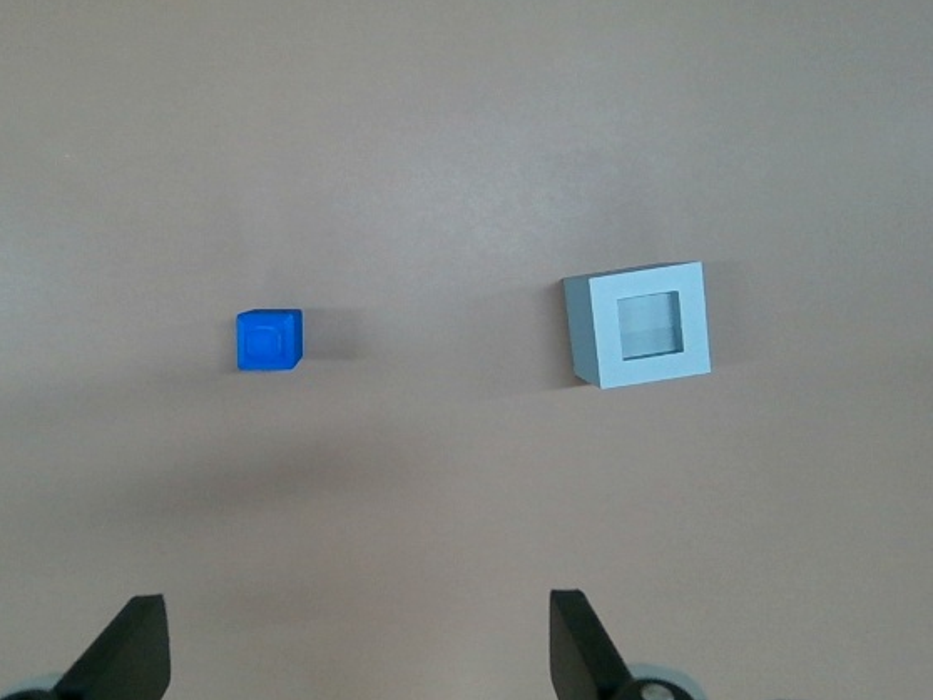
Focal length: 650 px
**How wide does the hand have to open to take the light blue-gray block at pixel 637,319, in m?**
My estimate is 0.108 meters.

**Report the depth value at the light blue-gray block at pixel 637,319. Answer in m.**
0.515 meters or so.

